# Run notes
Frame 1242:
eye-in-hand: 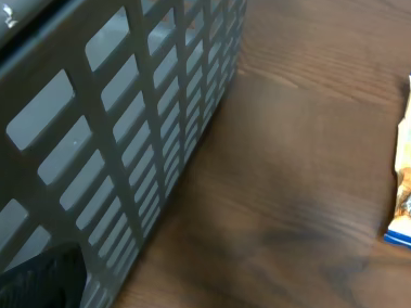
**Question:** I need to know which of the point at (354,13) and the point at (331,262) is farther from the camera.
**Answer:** the point at (354,13)

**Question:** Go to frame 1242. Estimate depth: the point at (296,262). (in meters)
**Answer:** 0.315 metres

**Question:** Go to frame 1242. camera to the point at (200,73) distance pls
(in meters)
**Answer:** 0.271 metres

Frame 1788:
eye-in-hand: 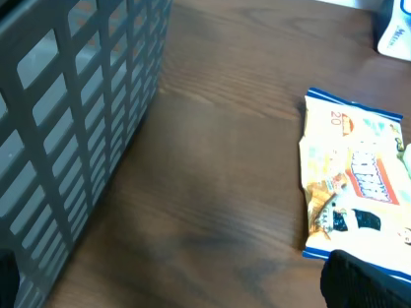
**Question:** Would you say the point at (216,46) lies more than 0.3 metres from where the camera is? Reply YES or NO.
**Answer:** YES

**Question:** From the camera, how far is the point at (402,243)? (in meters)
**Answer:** 0.322 metres

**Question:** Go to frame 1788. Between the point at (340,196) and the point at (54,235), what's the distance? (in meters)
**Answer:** 0.272 metres

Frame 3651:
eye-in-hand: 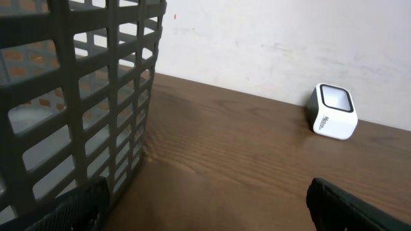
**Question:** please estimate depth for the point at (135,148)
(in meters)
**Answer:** 0.244 metres

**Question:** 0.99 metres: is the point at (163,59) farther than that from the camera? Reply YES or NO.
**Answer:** NO

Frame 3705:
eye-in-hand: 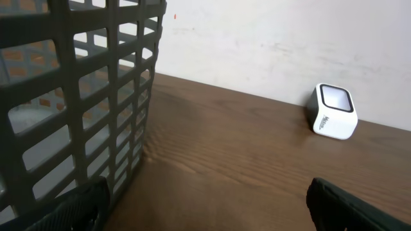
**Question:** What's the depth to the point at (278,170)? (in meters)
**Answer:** 0.355 metres

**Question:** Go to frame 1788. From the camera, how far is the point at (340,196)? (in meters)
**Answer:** 0.339 metres

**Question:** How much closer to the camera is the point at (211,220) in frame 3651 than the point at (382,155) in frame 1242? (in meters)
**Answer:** 0.112 metres

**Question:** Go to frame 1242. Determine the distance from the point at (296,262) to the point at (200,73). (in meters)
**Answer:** 0.187 metres

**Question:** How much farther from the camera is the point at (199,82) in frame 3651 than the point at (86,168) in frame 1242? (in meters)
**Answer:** 0.460 metres

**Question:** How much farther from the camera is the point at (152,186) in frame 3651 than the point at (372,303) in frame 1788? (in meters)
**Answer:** 0.204 metres

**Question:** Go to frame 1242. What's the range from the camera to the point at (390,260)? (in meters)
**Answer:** 0.309 metres

